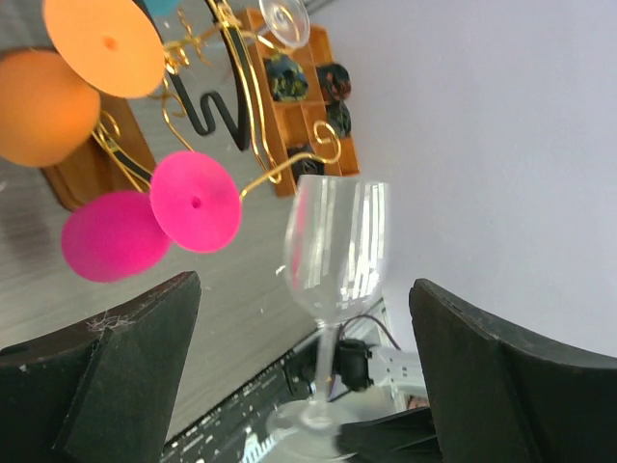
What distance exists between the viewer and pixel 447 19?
0.76 metres

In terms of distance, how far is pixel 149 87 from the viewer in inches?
10.15

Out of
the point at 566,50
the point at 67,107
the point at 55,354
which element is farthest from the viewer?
the point at 566,50

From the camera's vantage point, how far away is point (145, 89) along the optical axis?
0.26 metres

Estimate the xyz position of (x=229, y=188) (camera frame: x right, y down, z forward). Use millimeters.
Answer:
(-62, -35, 296)

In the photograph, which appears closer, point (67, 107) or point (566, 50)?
point (67, 107)

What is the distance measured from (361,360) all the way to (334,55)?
0.71 metres

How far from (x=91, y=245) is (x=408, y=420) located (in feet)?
0.95

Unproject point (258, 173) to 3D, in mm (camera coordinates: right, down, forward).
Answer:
(-95, -114, 719)

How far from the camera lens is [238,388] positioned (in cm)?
63.0

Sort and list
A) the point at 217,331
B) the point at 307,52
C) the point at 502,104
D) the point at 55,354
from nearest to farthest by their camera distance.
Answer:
the point at 55,354 → the point at 217,331 → the point at 502,104 → the point at 307,52

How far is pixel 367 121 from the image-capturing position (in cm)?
92.0

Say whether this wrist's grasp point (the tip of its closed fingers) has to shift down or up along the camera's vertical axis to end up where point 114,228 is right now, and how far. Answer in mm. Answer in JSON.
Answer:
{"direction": "up", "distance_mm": 21}

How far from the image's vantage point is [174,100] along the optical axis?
1.936 ft

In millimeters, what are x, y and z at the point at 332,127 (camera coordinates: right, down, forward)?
(51, -231, 828)

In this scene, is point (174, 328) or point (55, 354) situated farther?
point (174, 328)

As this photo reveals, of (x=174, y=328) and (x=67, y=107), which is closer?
(x=174, y=328)

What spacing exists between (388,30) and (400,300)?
2.142 feet

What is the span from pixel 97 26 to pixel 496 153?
747 mm

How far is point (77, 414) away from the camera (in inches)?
2.75

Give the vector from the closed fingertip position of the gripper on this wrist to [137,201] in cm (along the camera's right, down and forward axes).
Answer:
(-14.2, -4.4, 16.7)

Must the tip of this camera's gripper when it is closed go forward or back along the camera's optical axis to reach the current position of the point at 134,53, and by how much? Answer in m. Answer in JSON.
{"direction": "forward", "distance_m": 0.104}

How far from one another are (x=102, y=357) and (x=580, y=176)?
839 mm

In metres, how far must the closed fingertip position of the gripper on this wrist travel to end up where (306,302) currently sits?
0.10

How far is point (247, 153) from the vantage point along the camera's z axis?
0.70m

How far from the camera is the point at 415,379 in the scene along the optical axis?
24.97 inches

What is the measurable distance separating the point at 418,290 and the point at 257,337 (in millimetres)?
580
